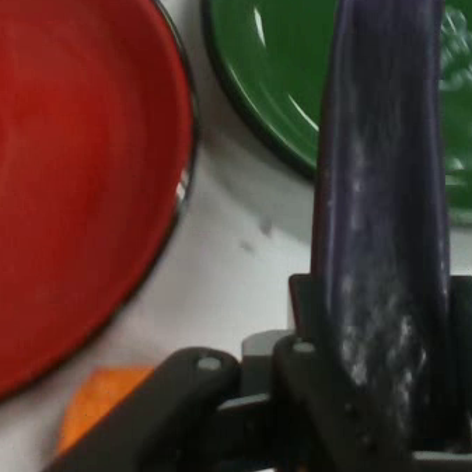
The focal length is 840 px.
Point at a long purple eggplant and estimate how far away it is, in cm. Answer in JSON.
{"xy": [381, 224], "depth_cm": 17.8}
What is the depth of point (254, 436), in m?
0.134
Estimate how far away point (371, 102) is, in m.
0.189
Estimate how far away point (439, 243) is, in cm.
17.8
